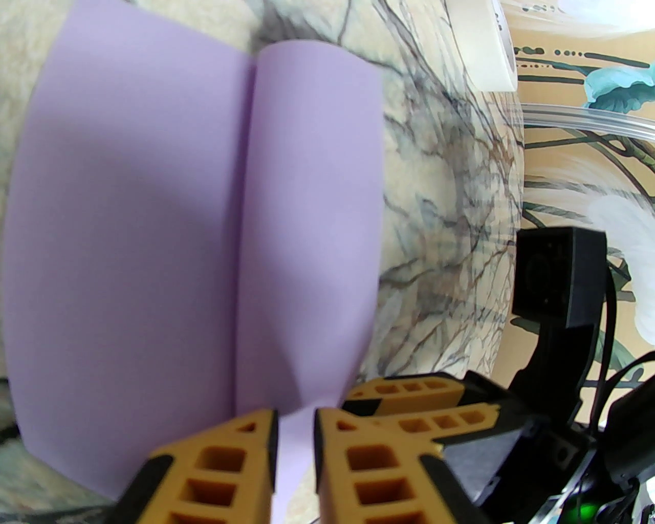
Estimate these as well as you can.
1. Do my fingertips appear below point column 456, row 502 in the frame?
no
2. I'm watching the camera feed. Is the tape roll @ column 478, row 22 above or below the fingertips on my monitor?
above
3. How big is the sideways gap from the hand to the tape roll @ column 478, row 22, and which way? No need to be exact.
0.15 meters right
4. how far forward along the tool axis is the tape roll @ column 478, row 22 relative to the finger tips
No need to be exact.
0.17 meters
